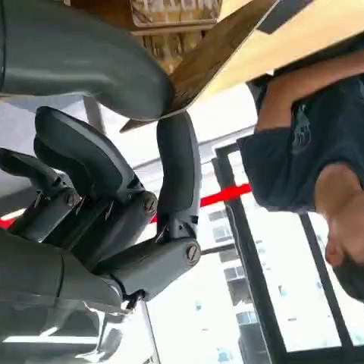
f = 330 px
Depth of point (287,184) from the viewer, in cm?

That's 77.0 cm.

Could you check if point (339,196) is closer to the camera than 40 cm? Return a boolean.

false

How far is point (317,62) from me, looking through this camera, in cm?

About 78.7 cm from the camera.

